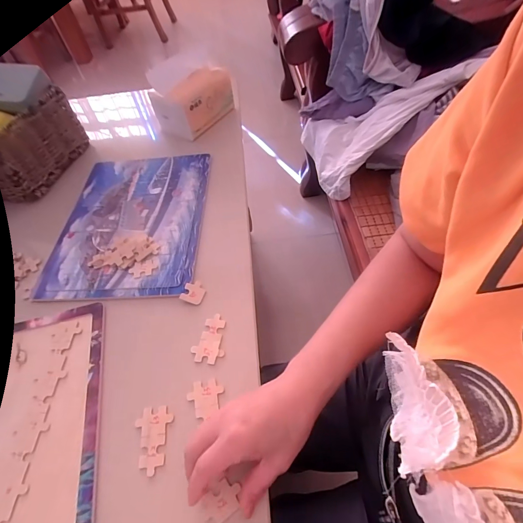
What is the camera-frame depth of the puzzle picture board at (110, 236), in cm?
51.5
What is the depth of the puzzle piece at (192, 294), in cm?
42.9
